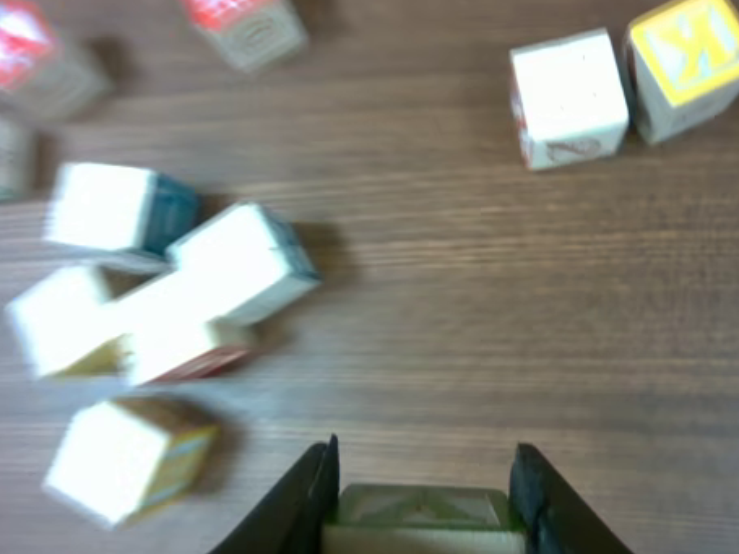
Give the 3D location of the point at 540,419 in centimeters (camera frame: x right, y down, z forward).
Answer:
(6.0, 5.0, 17.8)

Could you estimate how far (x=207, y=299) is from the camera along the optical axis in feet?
0.601

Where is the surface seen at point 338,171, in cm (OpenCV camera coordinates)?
(-1.2, -4.2, 21.3)

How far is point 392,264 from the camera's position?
0.201m

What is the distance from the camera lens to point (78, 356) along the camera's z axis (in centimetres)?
19.5

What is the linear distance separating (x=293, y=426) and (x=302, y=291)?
0.165 ft

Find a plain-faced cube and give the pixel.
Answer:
(570, 99)

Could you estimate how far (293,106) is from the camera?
223 millimetres

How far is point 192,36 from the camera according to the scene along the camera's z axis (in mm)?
242

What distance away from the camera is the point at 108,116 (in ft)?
0.804

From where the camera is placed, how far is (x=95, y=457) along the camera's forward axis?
0.184 metres

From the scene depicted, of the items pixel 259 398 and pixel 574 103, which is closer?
pixel 574 103

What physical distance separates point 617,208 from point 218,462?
6.93 inches

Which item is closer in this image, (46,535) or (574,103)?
(574,103)

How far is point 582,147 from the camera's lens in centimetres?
17.4

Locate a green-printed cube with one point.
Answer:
(426, 514)

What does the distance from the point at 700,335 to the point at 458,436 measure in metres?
0.091

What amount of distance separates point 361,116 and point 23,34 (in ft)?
0.452
